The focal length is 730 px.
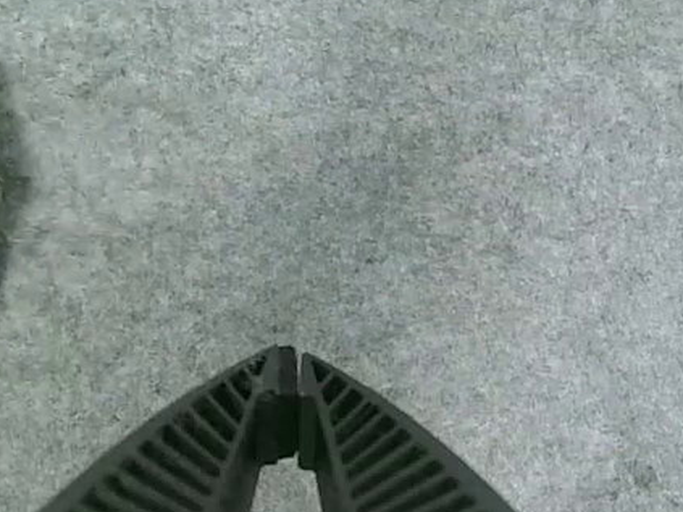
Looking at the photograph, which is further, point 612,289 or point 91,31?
point 612,289

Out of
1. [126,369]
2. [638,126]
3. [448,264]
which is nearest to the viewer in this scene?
[126,369]

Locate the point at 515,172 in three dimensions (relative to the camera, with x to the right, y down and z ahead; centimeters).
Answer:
(9.0, -4.3, 37.6)

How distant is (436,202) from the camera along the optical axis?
36.1cm

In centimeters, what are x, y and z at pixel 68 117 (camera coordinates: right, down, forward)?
(-12.0, -6.1, 32.2)

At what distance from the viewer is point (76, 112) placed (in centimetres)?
32.3

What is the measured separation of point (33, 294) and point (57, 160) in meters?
0.059

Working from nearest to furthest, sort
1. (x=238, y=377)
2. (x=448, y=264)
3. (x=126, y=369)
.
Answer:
(x=238, y=377) < (x=126, y=369) < (x=448, y=264)

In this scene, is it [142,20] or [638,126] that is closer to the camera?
[142,20]

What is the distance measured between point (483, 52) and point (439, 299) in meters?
0.136

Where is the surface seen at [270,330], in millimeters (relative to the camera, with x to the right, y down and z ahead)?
(-32, 33, 327)

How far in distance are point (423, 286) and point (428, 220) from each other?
33 mm

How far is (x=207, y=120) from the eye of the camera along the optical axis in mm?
338

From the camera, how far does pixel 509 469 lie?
0.345 metres

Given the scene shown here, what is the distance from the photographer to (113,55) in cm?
33.2

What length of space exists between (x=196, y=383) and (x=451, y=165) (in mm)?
164

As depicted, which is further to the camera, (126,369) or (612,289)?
(612,289)

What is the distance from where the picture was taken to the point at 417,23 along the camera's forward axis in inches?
14.84

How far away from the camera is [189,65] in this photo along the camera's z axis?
0.341 metres

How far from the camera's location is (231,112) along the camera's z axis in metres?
0.342

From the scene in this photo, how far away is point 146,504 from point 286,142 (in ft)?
0.874

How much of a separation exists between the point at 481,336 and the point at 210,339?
0.130m

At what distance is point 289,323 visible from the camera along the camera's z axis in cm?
33.0
